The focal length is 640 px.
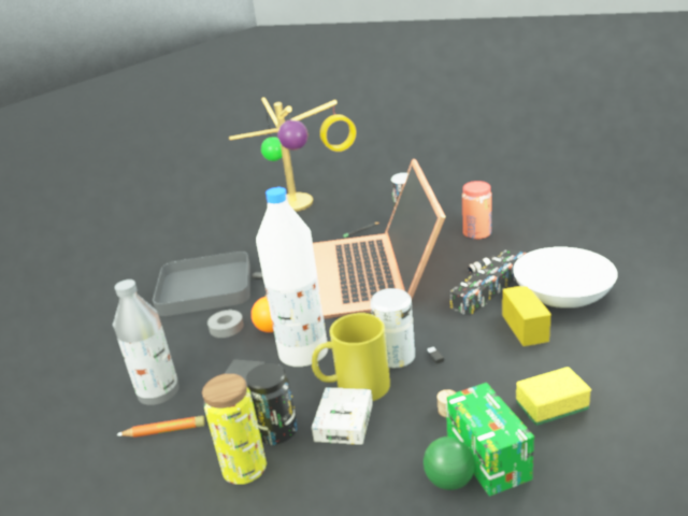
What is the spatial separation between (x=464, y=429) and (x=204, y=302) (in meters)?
0.66

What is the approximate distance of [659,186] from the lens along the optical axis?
160.3cm

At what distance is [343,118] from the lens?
1.68 meters

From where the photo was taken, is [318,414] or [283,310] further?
[283,310]

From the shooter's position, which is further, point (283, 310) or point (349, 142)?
point (349, 142)

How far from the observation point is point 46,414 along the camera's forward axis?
1077 mm

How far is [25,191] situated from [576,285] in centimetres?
175.1

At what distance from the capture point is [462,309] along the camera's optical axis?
1.20 meters

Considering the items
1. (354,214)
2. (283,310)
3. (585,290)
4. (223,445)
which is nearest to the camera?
(223,445)

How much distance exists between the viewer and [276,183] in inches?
75.63

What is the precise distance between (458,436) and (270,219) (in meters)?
0.43

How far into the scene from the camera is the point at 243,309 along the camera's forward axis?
1.30 metres

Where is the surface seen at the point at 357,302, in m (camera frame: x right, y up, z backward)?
(0.027, -0.088, -1.254)

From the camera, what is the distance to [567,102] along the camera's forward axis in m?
2.33

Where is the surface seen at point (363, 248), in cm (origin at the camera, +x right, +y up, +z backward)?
(4.6, 2.1, -145.2)

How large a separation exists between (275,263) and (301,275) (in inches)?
1.86

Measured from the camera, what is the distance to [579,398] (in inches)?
36.44
